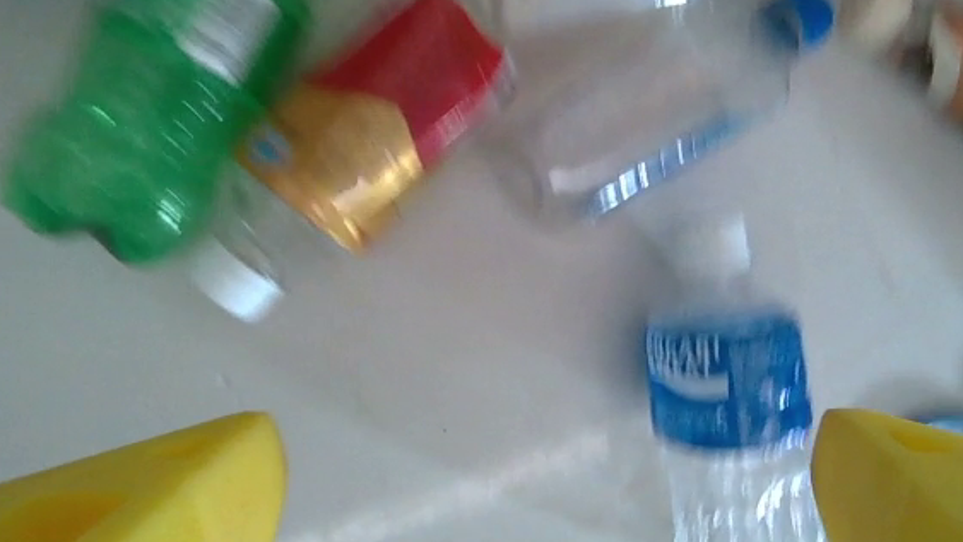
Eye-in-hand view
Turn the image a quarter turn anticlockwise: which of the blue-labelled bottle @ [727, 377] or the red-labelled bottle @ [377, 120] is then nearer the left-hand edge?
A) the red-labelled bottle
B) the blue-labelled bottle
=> A
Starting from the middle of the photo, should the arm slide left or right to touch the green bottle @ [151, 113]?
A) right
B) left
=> B
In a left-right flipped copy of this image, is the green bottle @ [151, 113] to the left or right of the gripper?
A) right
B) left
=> A
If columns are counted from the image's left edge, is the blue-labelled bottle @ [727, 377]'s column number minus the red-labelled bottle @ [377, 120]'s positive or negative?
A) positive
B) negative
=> A
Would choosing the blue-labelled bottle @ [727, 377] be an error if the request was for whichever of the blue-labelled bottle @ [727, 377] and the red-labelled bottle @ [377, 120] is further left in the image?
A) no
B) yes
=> B
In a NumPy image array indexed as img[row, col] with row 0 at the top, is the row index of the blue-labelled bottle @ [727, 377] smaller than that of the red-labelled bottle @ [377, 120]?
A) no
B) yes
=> A
